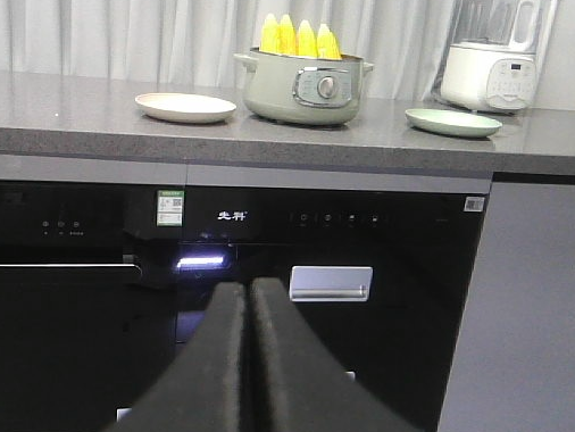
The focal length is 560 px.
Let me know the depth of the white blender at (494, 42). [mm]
Close to 1578mm.
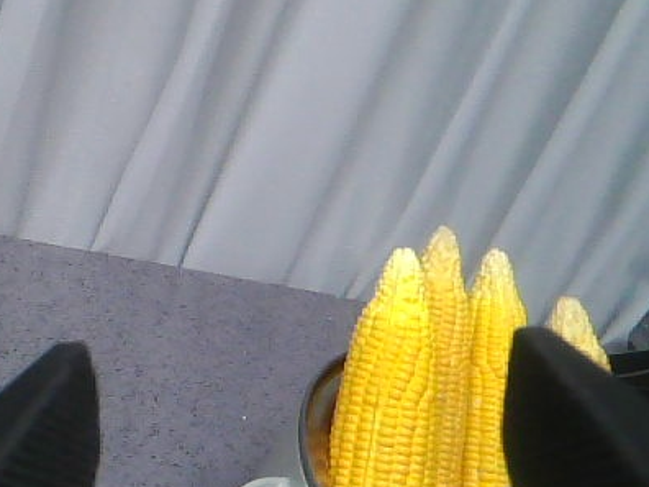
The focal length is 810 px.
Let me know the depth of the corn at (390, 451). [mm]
Close to 360mm.
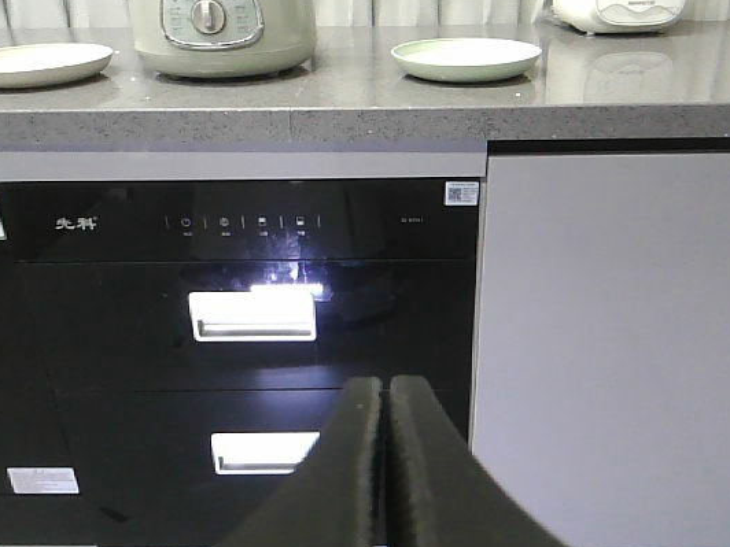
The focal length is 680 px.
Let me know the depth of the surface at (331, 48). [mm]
Close to 1099mm.
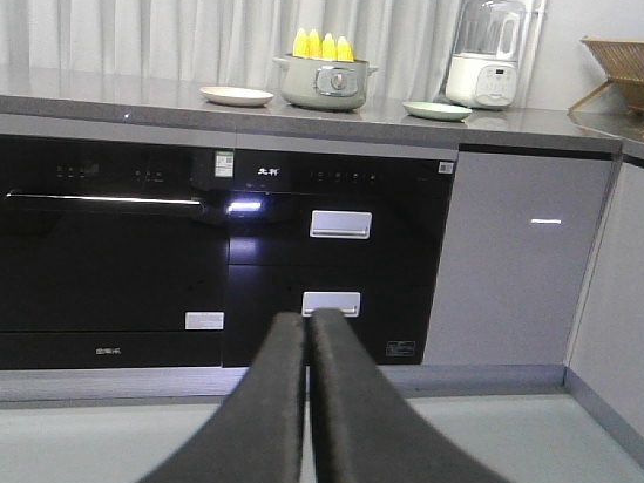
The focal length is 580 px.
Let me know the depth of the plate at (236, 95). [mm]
Close to 1568mm.
